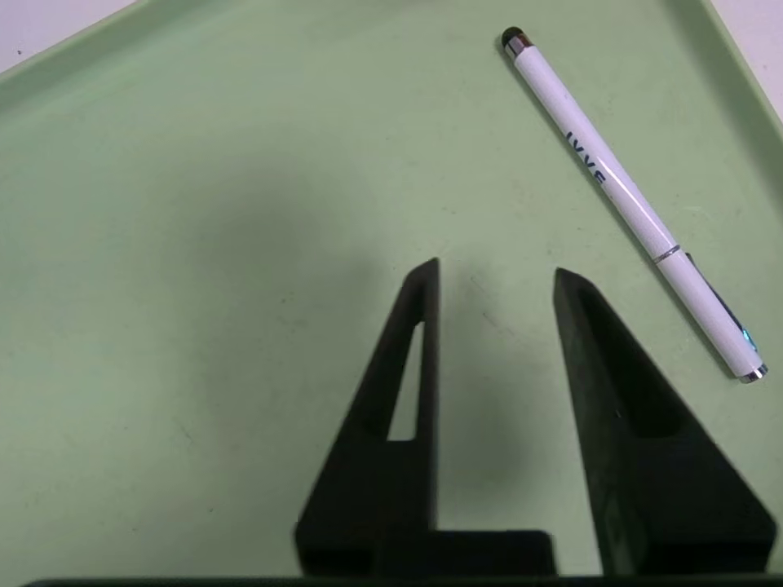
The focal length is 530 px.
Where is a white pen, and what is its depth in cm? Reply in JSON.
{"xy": [727, 335], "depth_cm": 16.1}
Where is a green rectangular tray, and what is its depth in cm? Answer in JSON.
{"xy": [205, 176], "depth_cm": 18.6}
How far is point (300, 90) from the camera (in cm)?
18.6
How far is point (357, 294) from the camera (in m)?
0.179
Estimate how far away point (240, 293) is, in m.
0.182
